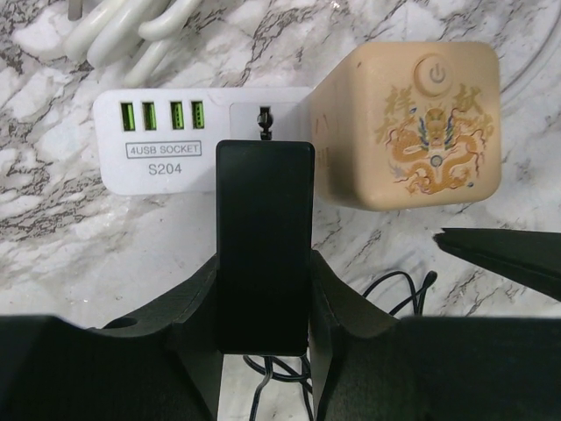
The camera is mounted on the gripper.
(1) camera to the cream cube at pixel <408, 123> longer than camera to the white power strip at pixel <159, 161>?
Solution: no
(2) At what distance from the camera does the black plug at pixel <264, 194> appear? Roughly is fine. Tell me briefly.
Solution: The camera is 10 cm from the black plug at pixel <264, 194>.
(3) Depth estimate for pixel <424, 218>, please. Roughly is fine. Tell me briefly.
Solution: Depth: 22 cm.
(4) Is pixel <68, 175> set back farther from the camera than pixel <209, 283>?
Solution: yes
